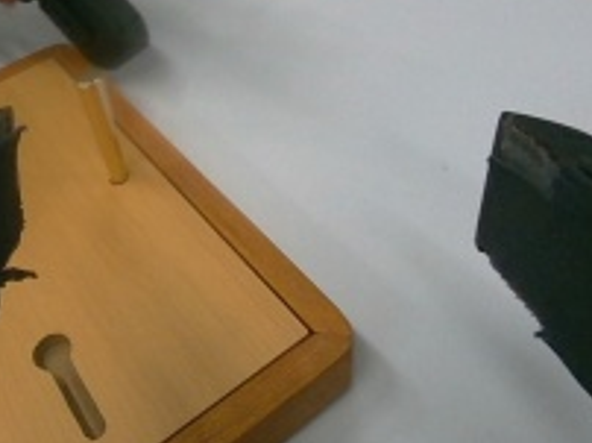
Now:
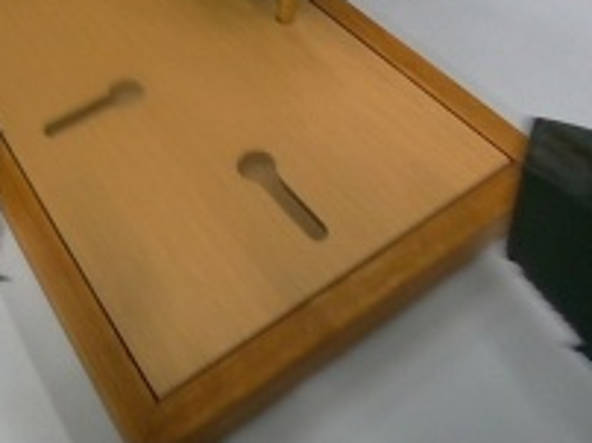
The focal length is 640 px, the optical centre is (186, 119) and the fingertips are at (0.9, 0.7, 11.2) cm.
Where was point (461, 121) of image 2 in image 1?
[266, 286]
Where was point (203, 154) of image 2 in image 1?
[6, 343]
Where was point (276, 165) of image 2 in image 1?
[72, 351]
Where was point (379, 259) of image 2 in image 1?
out of view
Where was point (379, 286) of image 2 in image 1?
out of view
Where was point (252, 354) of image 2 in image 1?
out of view
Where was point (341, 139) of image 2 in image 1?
[142, 314]
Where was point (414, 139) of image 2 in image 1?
[215, 310]
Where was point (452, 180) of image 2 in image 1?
[245, 360]
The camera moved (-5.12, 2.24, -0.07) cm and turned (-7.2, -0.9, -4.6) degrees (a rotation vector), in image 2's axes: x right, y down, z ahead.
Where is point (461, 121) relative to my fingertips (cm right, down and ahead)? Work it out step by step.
In image 1: (266, 286)
Lens distortion: small
With the camera's turn undone = (266, 286) rotated by (7.2, 0.9, 4.6) degrees = (264, 209)
Parallax in x = 264 − 461 = -197 px
Pixels from centre = 264 − 186 = 78 px
Depth = (focal length × move right − pixels from centre × move ahead) / parallax = (640 × (-5.12) − 78 × (-0.07)) / (-197) = (-3276.8 − (-5.46)) / (-197) = -3271.34 / (-197) = 16.6 cm
Right of the camera = (x − centre x) × depth / focal length = (461 − 186) × 16.6 / 640 = 7.1 cm
Down from the camera = (y − centre y) × depth / focal length = (121 − 119) × 16.6 / 640 = 0.1 cm
From the fingertips = (right, down, depth) − fingertips = (7.1, 0.1, 16.6) − (0.9, 0.7, 11.2) = (6.2, -0.6, 5.4) cm
If I closed now, would that point be between the fingertips? no
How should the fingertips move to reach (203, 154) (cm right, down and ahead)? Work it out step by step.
In image 1: (6, 343)
Lens distortion: small
With the camera's turn undone = (6, 343) rotated by (7.2, 0.9, 4.6) degrees = (9, 241)
Parallax in x = 9 − 203 = -194 px
Pixels from centre = 9 − 186 = -177 px
Depth = (focal length × move right − pixels from centre × move ahead) / parallax = (640 × (-5.12) − (-177) × (-0.07)) / (-194) = (-3276.8 − 12.39) / (-194) = -3289.19 / (-194) = 17.0 cm
Right of the camera = (x − centre x) × depth / focal length = (203 − 186) × 17.0 / 640 = 0.5 cm
Down from the camera = (y − centre y) × depth / focal length = (154 − 119) × 17.0 / 640 = 0.9 cm
From the fingertips = (right, down, depth) − fingertips = (0.5, 0.9, 17.0) − (0.9, 0.7, 11.2) = (-0.4, 0.2, 5.8) cm
If I closed now, would that point be between the fingertips? no
